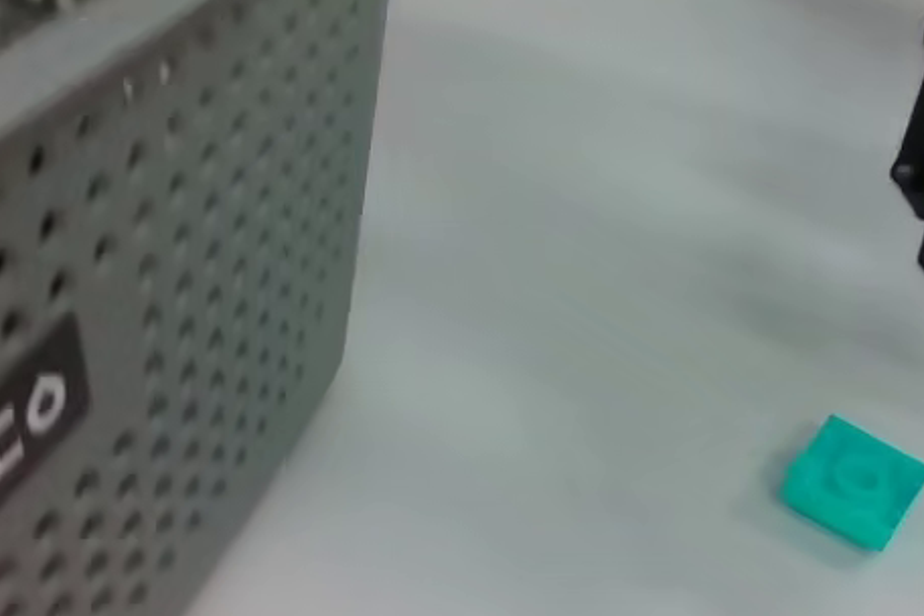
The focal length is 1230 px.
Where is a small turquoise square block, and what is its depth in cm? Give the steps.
Pixel: (850, 483)
Edges: (801, 454), (906, 513)
Size in pixels = √((906 - 801)² + (513 - 454)²) = 120 px
Real size ≈ 3.0 cm
Distance = focal length · real size / size in pixels = 1230 · 3.0 / 120 = 30.8 cm
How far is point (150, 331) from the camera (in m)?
0.201
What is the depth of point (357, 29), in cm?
25.0
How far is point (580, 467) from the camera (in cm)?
33.3
